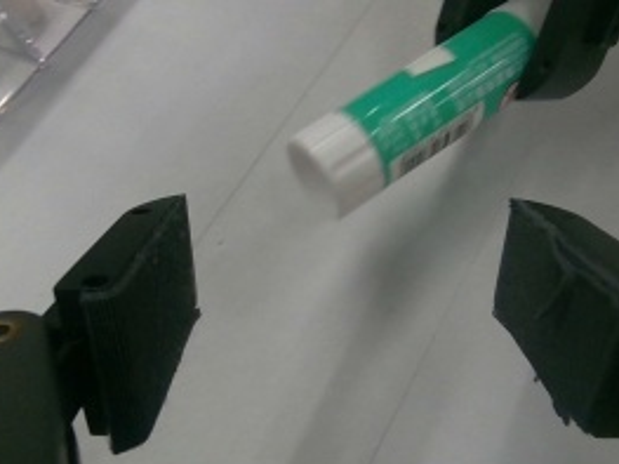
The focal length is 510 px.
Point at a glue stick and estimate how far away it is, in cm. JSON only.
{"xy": [365, 144], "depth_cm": 12.4}
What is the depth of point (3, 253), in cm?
20.1
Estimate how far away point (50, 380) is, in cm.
6.6
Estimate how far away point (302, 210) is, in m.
0.187
